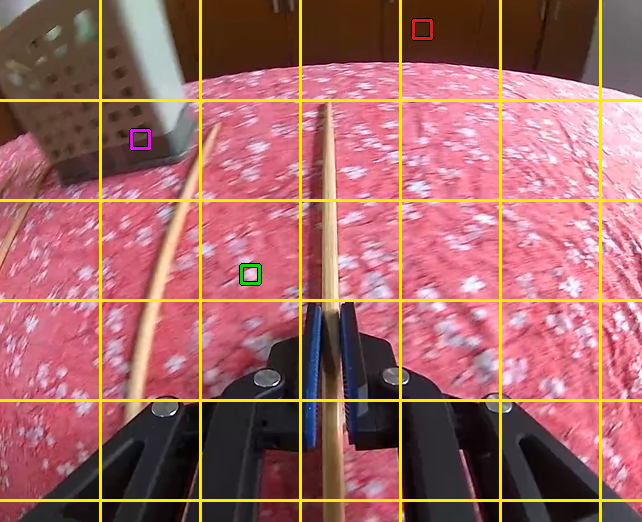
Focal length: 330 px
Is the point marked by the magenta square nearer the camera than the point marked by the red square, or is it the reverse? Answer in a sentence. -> That's the point marked by the magenta square.
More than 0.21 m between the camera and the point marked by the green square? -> No
